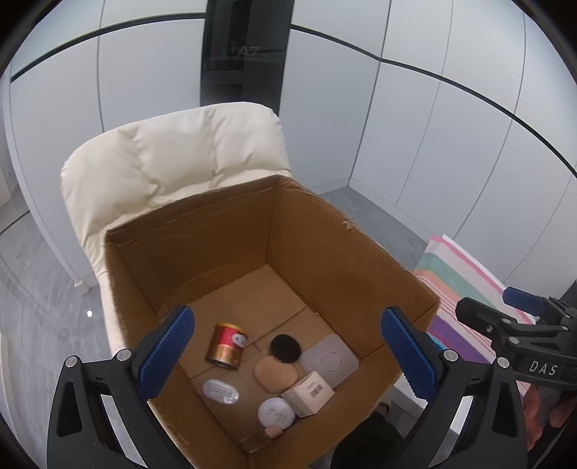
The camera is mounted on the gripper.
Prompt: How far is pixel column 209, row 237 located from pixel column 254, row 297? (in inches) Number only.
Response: 5.9

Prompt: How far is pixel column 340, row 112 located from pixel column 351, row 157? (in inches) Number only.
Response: 16.0

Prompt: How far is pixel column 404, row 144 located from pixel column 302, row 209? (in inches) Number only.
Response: 48.0

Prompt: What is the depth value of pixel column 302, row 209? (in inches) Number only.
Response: 12.8

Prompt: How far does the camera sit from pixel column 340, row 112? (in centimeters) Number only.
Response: 110.0

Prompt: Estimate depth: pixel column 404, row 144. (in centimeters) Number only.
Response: 114.1

